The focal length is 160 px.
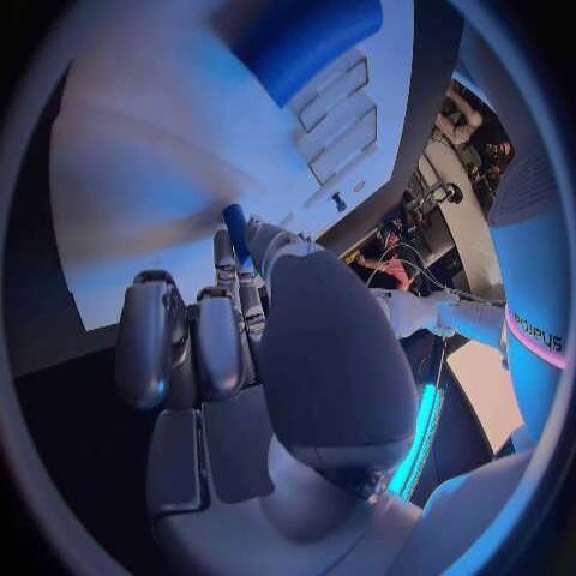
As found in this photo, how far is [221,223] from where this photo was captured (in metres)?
0.14

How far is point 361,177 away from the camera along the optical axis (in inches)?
7.67

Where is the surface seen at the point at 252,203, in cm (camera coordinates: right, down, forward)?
(-2.9, -6.3, 14.1)

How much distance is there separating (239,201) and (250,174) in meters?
0.02

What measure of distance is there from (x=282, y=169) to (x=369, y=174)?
16.3cm

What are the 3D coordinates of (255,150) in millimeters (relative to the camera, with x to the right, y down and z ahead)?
(-20, -76, 95)

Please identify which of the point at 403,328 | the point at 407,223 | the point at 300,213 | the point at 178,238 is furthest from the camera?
the point at 407,223

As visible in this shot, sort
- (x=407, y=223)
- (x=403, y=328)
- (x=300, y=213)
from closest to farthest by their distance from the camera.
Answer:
1. (x=300, y=213)
2. (x=403, y=328)
3. (x=407, y=223)

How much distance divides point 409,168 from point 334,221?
0.758ft

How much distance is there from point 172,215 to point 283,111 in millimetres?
95

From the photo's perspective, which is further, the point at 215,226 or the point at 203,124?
the point at 215,226

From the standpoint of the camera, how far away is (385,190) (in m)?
0.31

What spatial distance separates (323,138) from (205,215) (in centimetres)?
10.2

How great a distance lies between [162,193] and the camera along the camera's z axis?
0.255 ft

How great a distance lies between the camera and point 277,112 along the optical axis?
0.08 metres

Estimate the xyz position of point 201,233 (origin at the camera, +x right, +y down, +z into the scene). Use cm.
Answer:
(-7.3, -3.8, 12.9)

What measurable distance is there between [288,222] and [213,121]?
15.1 centimetres

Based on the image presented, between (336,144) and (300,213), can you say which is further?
(300,213)

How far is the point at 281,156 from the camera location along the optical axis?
0.11 meters

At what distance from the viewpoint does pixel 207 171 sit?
8.7 centimetres

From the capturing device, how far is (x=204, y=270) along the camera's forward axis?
7.16 inches

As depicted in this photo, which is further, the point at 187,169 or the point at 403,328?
the point at 403,328

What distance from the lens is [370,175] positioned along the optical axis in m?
0.21
